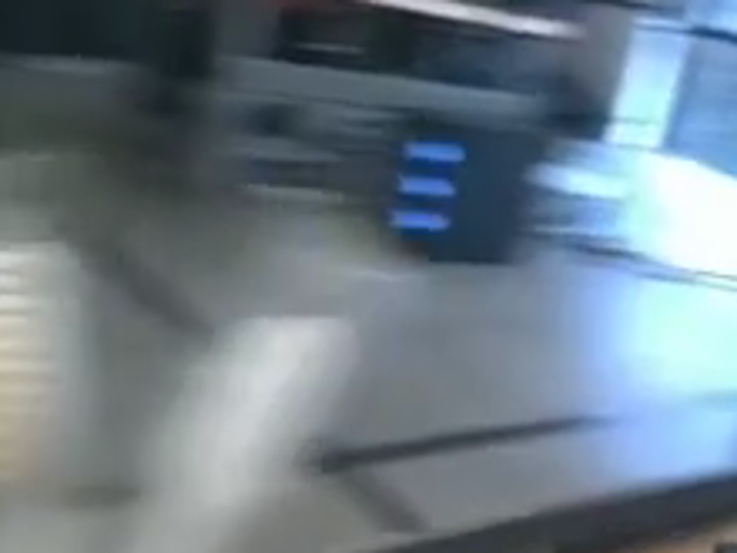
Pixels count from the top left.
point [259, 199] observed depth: 3.69m
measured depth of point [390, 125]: 3.74m
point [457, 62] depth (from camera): 3.96m
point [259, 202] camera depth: 3.69m
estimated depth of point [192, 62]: 3.61m
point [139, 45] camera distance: 3.54m
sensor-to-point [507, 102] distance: 3.97m
